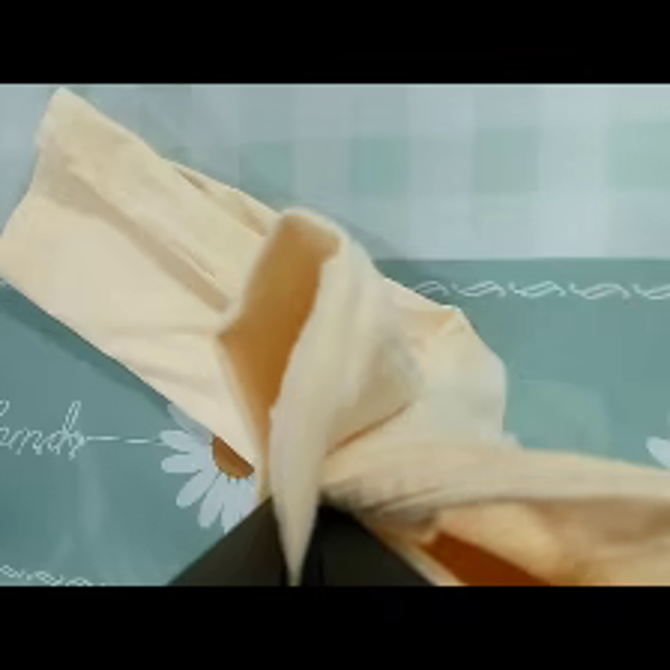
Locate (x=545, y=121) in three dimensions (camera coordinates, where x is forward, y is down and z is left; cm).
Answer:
(42.7, -15.6, -15.8)

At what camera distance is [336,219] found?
0.469 m

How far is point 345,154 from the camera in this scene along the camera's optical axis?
464mm

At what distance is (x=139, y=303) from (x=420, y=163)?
0.214 metres

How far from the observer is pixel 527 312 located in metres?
0.435

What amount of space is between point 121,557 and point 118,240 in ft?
0.741

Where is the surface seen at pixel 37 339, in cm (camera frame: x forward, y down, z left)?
(53.6, -2.6, 19.8)

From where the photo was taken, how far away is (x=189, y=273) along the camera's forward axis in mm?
470

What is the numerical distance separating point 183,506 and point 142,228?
19.7 centimetres

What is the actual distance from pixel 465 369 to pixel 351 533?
0.296 m

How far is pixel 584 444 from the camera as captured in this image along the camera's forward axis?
1.390ft

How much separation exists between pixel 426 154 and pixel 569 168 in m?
0.089

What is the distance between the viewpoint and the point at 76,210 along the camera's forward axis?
1.649 ft

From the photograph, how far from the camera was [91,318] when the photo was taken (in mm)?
494

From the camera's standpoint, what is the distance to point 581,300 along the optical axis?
1.396 feet

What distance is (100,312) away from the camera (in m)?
0.491

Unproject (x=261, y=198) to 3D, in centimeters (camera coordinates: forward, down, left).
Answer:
(48.4, -12.2, 2.1)

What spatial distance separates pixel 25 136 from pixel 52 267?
114 millimetres
